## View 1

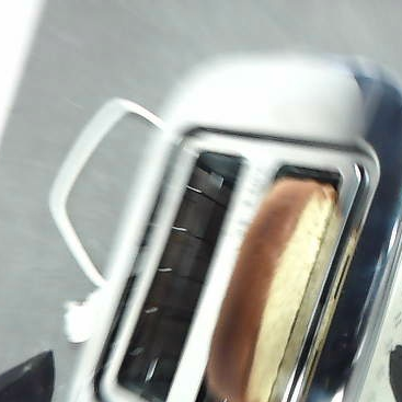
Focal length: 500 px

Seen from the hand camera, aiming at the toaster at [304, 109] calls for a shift up.
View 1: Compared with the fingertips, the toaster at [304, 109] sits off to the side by 40 mm to the right.
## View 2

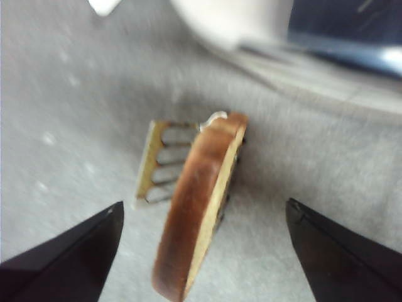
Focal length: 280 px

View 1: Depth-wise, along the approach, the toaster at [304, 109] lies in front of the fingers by 147 mm.
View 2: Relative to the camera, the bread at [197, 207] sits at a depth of 136 mm.
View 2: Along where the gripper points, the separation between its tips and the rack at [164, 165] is 152 mm.
